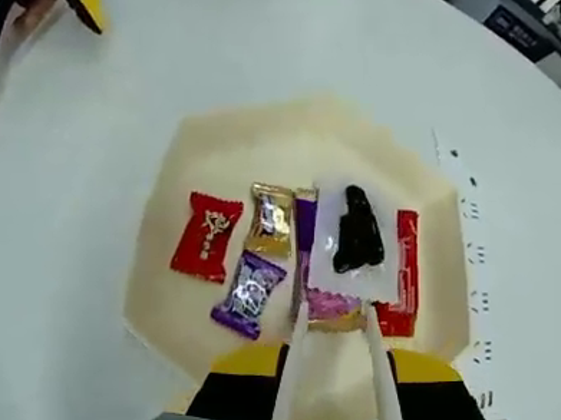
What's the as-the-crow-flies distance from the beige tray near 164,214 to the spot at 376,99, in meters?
I'd say 0.215 m.
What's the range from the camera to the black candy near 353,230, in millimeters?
Close to 168 mm.
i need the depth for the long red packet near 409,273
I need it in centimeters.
17.4 cm.
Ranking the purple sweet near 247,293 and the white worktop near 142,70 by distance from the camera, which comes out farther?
The white worktop is the more distant one.
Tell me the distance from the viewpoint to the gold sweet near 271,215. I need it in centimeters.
17.6 cm or so.
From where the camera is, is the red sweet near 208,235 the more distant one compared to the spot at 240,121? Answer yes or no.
no
